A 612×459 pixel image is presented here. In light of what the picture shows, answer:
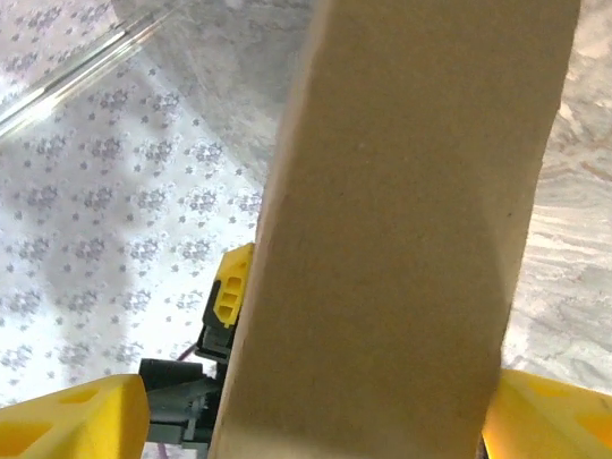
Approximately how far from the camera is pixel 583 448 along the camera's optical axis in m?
0.06

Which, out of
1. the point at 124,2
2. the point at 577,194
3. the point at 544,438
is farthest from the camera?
the point at 124,2

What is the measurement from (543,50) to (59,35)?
2.470 feet

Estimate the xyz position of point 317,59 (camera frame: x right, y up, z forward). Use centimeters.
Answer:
(0.2, 3.0, 7.8)

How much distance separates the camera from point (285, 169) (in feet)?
0.26

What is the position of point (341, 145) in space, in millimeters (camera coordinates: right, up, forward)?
(6, 15, 79)

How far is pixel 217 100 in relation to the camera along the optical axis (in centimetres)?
59.2

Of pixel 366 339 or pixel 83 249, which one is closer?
pixel 366 339

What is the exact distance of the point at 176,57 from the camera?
60.6 centimetres

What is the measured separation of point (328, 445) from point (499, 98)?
71 millimetres

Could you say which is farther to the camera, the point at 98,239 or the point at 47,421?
the point at 98,239

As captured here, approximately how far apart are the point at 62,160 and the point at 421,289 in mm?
800

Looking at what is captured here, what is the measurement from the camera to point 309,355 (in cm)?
8.1

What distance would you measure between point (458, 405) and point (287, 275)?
4.1 centimetres

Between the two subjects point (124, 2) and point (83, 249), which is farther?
point (83, 249)

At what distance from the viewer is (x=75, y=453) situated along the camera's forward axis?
0.07 meters

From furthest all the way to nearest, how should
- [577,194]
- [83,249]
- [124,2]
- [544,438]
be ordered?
[83,249] > [124,2] > [577,194] > [544,438]

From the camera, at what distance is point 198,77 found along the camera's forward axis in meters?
0.58

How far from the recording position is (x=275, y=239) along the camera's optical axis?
79 millimetres

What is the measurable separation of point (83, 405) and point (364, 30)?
3.23 inches

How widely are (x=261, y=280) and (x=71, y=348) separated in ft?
2.54

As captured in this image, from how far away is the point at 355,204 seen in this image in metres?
0.08

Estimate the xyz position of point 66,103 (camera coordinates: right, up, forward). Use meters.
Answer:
(-0.407, 0.214, 0.747)
